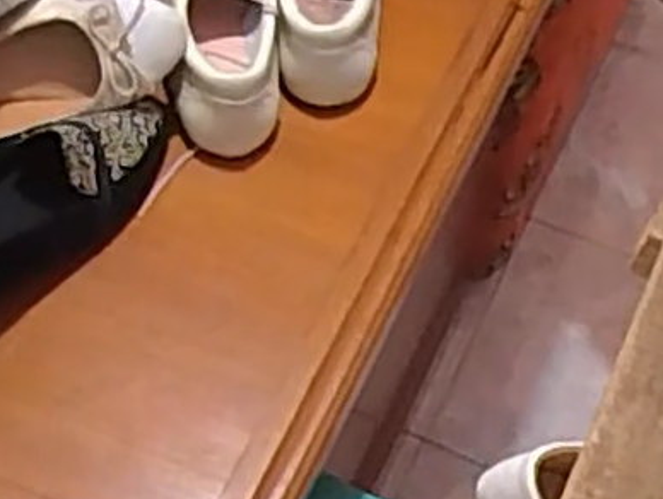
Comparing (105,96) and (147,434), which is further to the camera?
(105,96)

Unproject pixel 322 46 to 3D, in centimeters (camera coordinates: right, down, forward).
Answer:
(-0.7, -13.8, 83.5)

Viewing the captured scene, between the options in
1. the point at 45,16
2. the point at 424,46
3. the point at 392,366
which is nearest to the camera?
the point at 45,16

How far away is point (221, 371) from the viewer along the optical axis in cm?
74.1

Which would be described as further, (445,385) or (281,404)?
(445,385)

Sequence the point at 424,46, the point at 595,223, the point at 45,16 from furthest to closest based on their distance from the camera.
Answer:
the point at 595,223 > the point at 424,46 > the point at 45,16

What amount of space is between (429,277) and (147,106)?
83.5cm

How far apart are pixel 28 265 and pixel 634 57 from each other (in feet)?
4.842

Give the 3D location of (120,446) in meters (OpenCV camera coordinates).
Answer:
(-0.125, 0.117, 0.701)

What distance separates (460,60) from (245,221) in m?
0.208

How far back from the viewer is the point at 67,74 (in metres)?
0.808

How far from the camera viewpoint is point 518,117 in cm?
140.6

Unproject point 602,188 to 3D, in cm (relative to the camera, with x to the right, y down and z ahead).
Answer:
(40.5, -9.0, 187.5)

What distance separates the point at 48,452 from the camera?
70.0 centimetres

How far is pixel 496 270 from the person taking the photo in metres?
1.661

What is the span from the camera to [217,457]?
699 mm

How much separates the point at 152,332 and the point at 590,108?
1.331 metres

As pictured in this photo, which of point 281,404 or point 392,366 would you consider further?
point 392,366

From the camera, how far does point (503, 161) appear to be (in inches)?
58.29

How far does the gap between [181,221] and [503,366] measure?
920 millimetres

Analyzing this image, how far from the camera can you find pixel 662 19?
6.834 ft

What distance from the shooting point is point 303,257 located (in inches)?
31.61

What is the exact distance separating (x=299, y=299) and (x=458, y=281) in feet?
2.936
